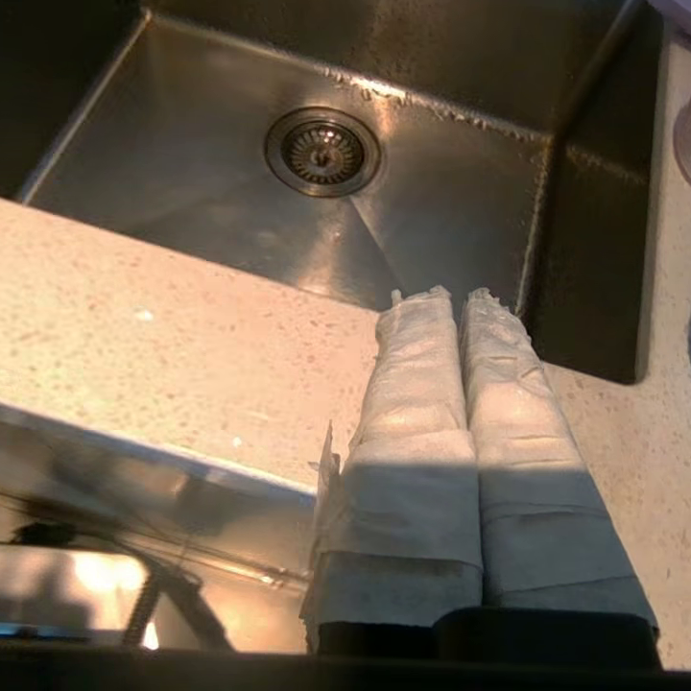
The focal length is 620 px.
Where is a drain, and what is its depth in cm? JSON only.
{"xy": [320, 142], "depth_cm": 64.1}
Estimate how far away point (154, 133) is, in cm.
61.4
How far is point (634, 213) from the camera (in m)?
0.41
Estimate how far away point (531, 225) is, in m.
0.64
